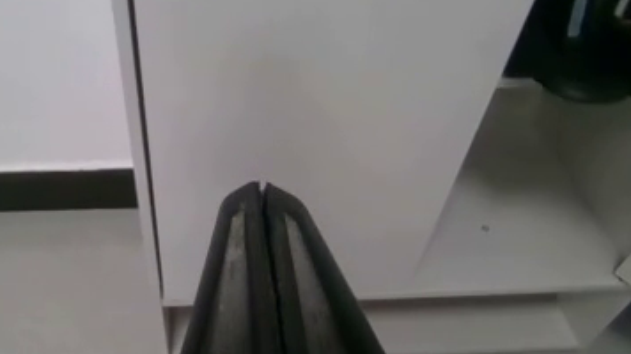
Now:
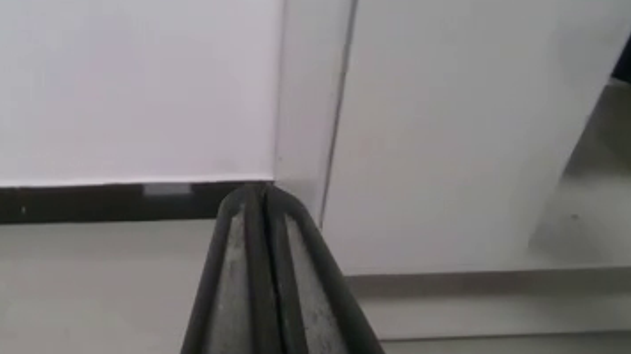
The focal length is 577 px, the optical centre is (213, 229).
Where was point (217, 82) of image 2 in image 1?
[71, 56]
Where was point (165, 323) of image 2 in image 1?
[19, 339]
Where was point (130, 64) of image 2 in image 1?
out of view
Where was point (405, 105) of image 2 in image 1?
[222, 119]
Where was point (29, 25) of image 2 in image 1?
out of view
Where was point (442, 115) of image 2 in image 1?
[277, 131]
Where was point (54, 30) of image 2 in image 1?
out of view
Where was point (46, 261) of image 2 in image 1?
out of view
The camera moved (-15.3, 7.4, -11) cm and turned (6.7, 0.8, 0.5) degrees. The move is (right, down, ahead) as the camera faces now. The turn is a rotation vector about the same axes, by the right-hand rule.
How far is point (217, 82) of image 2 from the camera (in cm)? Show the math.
Same point in image 1: (71, 56)
Lens distortion: small
Corrected for the turn = (71, 56) rotated by (-6.7, -0.8, -0.5) degrees = (65, 128)
Shift in x = 65 − 217 = -152 px
Pixels from centre = 65 − 213 = -148 px
Depth = (focal length × move right − pixels from centre × move ahead) ÷ shift = (577 × (-15.3) − (-148) × (-11)) ÷ (-152) = (-8828.1 − 1628) ÷ (-152) = -10456.1 ÷ (-152) = 68.8 cm
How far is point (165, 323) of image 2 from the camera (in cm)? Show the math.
Same point in image 1: (19, 339)
Lens distortion: small
Corrected for the turn = (19, 339) rotated by (-6.7, -0.8, -0.5) degrees = (5, 413)
Shift in x = 5 − 165 = -160 px
Pixels from centre = 5 − 213 = -208 px
Depth = (focal length × move right − pixels from centre × move ahead) ÷ shift = (577 × (-15.3) − (-208) × (-11)) ÷ (-160) = (-8828.1 − 2288) ÷ (-160) = -11116.1 ÷ (-160) = 69.5 cm
